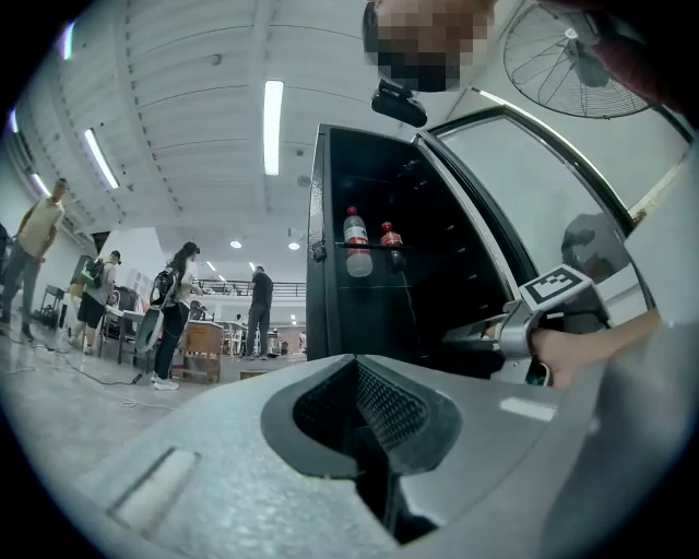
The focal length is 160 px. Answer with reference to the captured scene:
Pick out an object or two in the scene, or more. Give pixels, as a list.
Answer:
- glass shelf (370, 250)
- fan (567, 60)

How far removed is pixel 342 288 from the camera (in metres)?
0.479

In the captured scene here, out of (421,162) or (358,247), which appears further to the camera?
(421,162)

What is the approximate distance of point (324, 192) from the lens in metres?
0.243

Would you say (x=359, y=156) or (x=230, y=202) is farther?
(x=230, y=202)

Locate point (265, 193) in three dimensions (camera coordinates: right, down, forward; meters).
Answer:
(-1.509, -1.462, 2.498)

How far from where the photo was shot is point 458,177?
0.341m

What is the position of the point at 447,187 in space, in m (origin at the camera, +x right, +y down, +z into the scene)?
(0.255, -0.243, 0.374)

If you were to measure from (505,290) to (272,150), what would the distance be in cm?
238.5

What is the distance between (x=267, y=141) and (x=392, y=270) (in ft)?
7.081

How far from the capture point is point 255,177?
2099mm

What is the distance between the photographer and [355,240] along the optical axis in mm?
413

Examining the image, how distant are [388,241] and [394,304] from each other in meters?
0.195

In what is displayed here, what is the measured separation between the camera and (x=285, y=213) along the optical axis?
2989 mm

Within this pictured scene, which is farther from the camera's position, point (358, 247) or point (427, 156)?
point (427, 156)

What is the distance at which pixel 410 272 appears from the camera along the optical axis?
0.528m

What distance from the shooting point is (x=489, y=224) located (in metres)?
0.280

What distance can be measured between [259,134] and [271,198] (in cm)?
115.4
